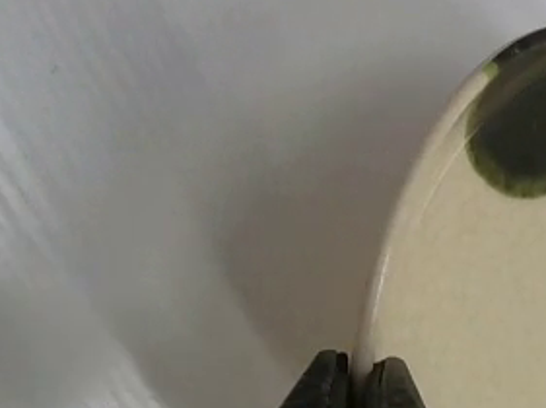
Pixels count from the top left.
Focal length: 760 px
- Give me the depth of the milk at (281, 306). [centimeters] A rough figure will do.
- I can't see the milk here.
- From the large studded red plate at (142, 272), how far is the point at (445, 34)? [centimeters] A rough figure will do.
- I can't see the large studded red plate here.
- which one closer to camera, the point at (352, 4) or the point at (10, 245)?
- the point at (10, 245)
